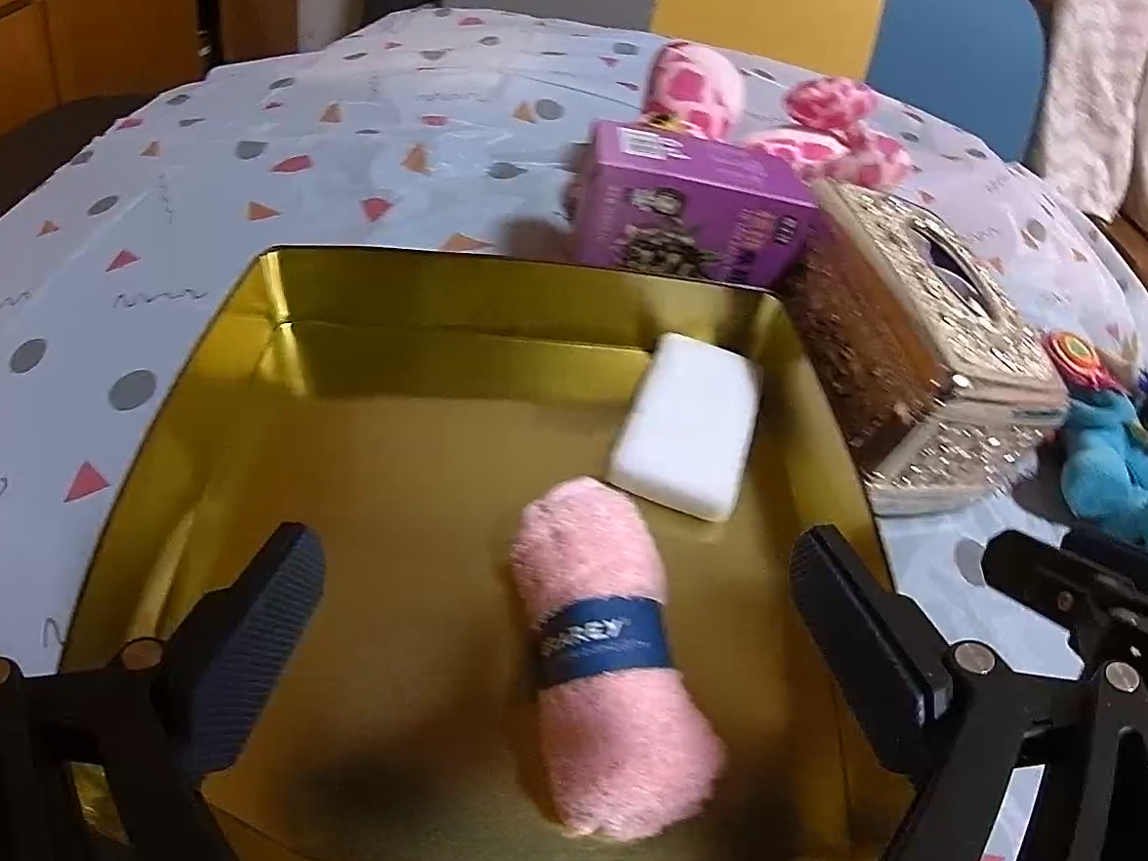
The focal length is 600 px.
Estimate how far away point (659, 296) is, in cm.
30.8
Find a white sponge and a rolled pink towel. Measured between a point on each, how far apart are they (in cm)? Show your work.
White sponge: pixel (689, 429), depth ~ 26.9 cm
Rolled pink towel: pixel (612, 660), depth ~ 17.2 cm
Offset across the image ~ 7.6 cm
Depth offset = 26.9 - 17.2 = 9.7 cm
Total distance = sqrt(offset across the image**2 + depth offset**2) = sqrt(7.6**2 + 9.7**2) = 12.3 cm
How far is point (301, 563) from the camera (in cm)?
9.9
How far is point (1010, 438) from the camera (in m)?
0.229
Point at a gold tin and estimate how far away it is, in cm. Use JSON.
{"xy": [239, 379], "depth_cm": 26.6}
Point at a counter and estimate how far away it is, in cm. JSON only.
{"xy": [73, 221], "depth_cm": 37.2}
